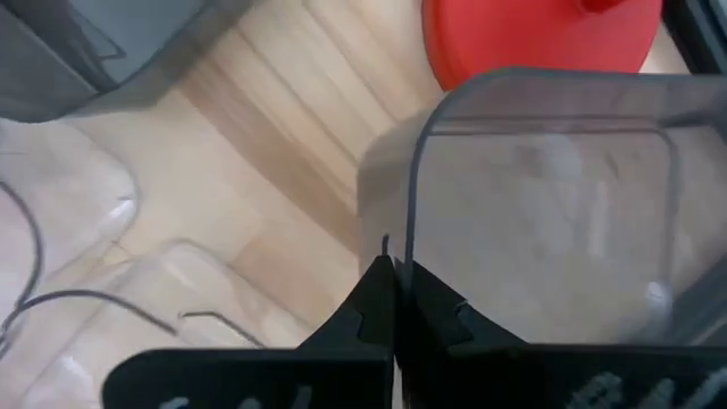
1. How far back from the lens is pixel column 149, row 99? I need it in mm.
Approximately 218 mm
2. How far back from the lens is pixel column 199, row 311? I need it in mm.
Approximately 244 mm
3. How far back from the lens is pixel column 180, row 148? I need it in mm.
Approximately 225 mm
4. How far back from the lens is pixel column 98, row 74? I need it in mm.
Approximately 129 mm
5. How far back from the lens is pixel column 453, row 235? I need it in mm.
Approximately 152 mm
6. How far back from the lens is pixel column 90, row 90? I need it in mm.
Approximately 134 mm
